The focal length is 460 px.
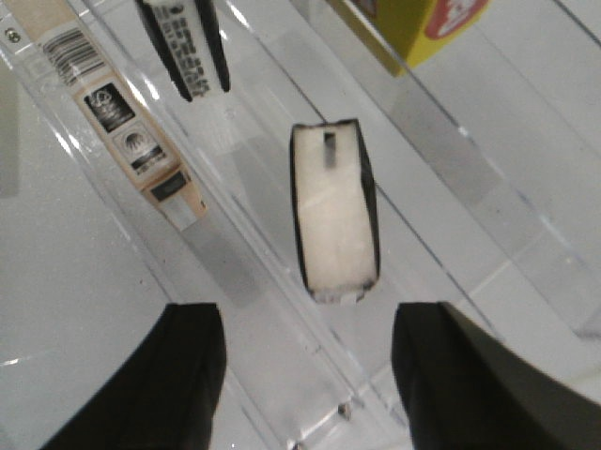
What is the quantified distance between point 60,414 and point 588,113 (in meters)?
0.395

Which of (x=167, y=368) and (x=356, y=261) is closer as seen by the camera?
(x=167, y=368)

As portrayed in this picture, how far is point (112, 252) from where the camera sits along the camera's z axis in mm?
289

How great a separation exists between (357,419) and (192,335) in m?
0.207

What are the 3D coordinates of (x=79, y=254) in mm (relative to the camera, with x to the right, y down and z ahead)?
(-135, 25, 287)

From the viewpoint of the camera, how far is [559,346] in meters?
0.290

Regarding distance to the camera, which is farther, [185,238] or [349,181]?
[185,238]

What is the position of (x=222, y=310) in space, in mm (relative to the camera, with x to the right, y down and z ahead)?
(-46, 59, 284)

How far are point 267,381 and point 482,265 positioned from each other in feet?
0.505

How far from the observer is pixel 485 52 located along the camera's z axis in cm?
34.1

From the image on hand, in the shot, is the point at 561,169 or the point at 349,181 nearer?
the point at 349,181

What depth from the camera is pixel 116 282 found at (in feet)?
0.934

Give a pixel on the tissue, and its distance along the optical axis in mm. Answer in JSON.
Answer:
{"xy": [333, 210], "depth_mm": 146}

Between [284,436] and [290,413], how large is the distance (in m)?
0.012

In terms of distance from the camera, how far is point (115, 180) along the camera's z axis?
0.981ft

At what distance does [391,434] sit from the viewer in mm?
271

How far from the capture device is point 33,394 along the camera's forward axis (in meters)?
0.266

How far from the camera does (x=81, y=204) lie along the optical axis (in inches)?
11.62
